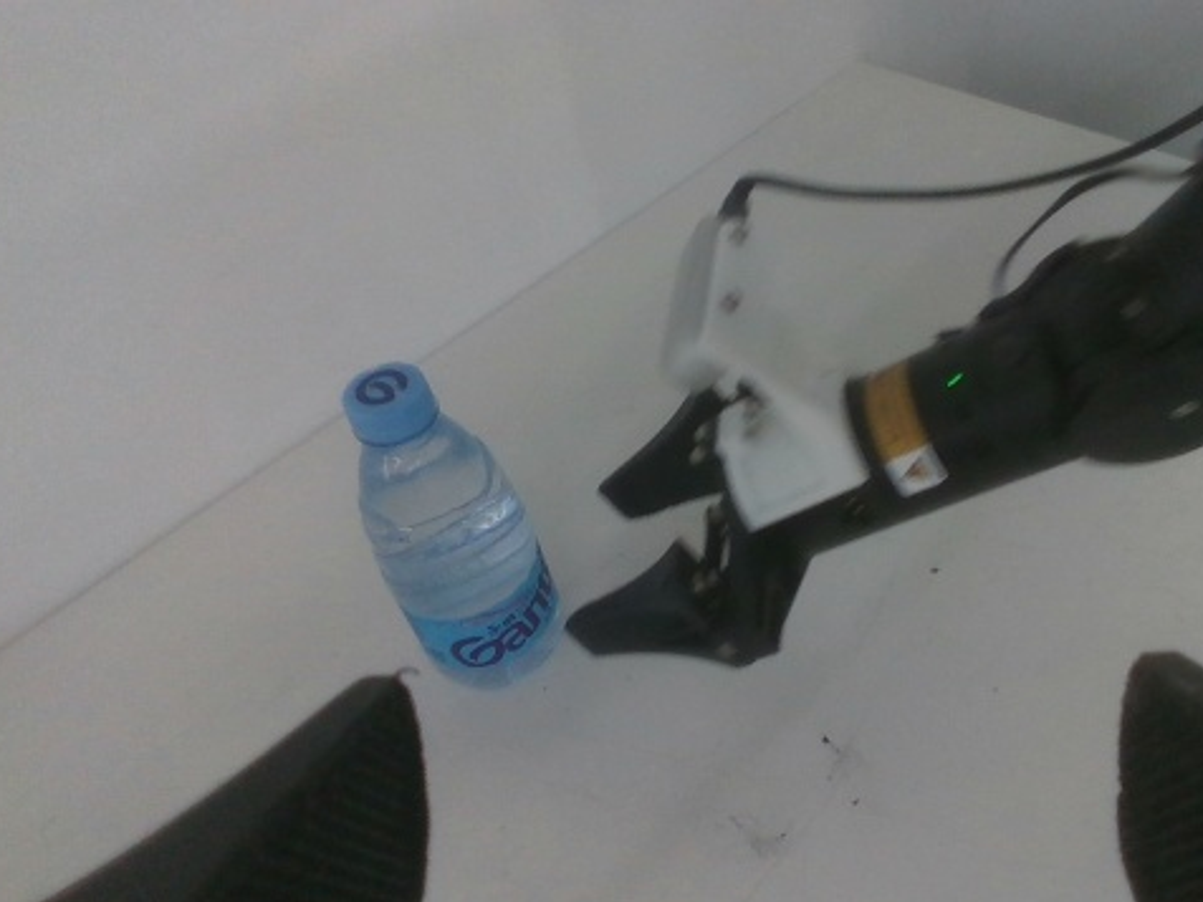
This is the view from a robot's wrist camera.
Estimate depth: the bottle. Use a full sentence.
Relative to the camera, the bottle sits at a depth of 17.2 inches.
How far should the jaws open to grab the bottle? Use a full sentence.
The span of the bottle from edge to edge is 2.3 inches.
